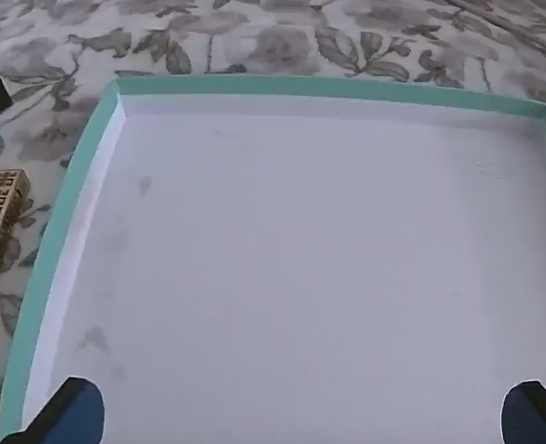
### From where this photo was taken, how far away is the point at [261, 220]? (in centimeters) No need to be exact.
26

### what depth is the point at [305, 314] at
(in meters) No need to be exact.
0.23

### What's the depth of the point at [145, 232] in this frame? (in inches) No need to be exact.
10

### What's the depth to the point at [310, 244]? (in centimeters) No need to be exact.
25

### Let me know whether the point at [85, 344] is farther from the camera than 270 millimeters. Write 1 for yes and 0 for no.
0

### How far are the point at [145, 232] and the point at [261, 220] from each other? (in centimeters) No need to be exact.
6

